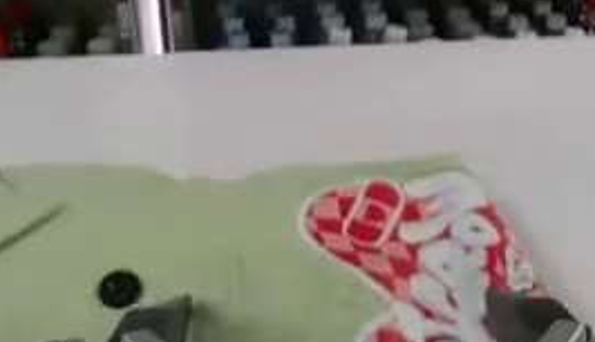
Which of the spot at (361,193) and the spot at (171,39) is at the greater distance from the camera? spot at (171,39)
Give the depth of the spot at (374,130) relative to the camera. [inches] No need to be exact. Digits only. 16
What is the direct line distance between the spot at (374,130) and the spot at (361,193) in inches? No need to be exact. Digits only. 4
